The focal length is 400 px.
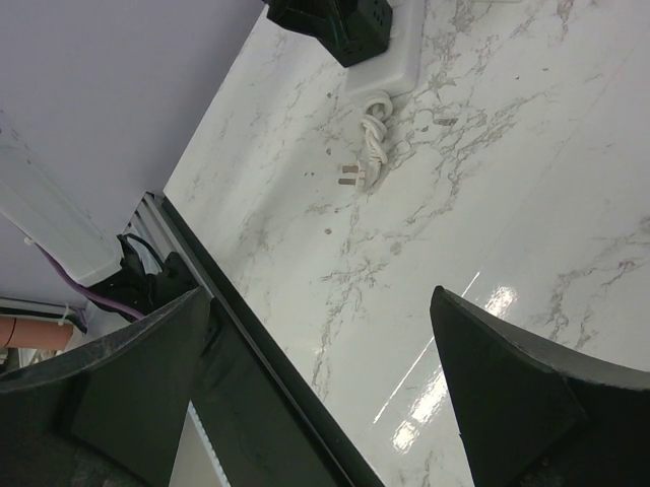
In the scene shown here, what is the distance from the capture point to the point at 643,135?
281 mm

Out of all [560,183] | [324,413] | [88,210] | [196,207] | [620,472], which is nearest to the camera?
[620,472]

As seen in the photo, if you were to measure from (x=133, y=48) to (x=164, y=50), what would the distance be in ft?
0.163

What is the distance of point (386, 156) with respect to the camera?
1.337 ft

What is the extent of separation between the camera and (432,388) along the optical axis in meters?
0.329

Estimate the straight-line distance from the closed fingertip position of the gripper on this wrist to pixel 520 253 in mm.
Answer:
228

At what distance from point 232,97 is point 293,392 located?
494 millimetres

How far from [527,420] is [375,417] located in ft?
0.981

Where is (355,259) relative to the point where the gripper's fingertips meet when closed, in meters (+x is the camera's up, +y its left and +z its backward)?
(0.005, -0.036, -0.266)

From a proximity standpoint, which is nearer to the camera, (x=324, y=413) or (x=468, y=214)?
(x=468, y=214)

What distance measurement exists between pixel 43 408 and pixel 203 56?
2.573 feet

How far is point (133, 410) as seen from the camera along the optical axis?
93mm

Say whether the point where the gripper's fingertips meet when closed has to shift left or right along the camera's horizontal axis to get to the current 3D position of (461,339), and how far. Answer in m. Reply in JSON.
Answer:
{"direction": "right", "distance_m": 0.043}

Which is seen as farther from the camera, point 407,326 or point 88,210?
point 88,210

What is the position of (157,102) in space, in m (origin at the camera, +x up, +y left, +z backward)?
(0.261, 0.304, -0.726)

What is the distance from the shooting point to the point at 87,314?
0.815 meters

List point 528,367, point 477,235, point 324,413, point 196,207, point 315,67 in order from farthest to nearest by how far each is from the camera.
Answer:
point 196,207 > point 315,67 > point 324,413 > point 477,235 > point 528,367

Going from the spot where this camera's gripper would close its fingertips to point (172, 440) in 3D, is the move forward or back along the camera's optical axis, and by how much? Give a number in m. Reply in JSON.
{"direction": "back", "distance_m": 0.033}

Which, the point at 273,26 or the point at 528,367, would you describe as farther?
the point at 273,26

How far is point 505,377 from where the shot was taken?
0.089 m

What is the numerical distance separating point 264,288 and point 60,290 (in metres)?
0.540

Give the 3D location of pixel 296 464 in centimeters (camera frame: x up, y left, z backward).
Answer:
(-21.6, 2.7, -38.8)

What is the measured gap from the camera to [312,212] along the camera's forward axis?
0.476m

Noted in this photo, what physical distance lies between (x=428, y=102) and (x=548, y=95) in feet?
0.377

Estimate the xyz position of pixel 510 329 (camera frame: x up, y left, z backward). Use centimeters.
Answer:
(-2.2, -4.8, -10.2)

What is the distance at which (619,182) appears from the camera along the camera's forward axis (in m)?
0.283

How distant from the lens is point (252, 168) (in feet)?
1.905
